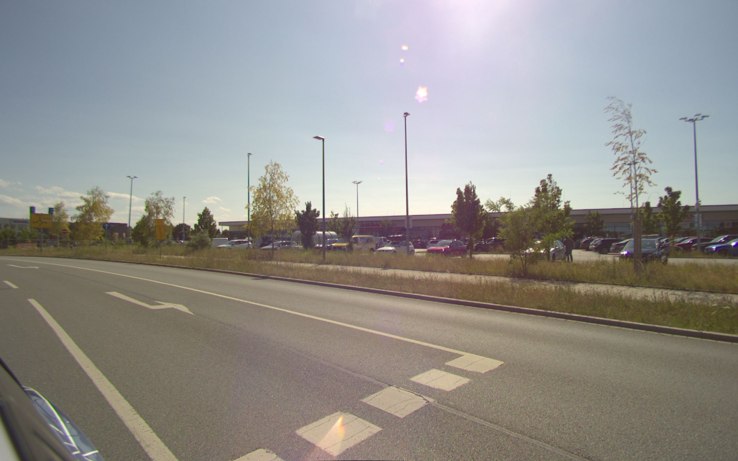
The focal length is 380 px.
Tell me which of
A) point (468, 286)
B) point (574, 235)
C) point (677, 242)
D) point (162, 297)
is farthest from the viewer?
point (677, 242)

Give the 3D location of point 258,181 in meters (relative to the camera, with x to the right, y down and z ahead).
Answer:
(-7.77, -3.43, 28.37)

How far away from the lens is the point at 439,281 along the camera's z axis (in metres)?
12.4

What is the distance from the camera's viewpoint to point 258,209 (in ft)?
93.8

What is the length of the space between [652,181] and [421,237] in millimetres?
57518

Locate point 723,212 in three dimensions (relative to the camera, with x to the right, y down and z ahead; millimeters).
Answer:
(56087, -2538, 59775)

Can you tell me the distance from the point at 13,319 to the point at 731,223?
269 feet

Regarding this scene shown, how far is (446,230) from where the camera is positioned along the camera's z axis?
75.8 meters

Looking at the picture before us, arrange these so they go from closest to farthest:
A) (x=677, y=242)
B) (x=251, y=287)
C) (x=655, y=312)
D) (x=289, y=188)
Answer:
1. (x=655, y=312)
2. (x=251, y=287)
3. (x=289, y=188)
4. (x=677, y=242)

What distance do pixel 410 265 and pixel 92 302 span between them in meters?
13.4

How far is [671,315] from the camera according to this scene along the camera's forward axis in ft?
23.7

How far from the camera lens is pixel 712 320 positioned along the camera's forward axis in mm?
6699

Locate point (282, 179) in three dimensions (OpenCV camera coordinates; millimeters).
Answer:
(-6103, -3619, 28862)

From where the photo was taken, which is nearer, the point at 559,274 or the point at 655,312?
the point at 655,312

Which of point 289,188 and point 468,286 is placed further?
point 289,188

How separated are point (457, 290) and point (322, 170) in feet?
44.6

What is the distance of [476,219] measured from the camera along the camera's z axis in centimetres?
2374

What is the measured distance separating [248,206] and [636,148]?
23759 mm

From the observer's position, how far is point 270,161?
2861cm

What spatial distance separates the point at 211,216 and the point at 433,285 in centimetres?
3857

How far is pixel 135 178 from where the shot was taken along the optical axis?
178 ft

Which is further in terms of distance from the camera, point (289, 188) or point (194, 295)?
point (289, 188)

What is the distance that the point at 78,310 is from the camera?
767 cm
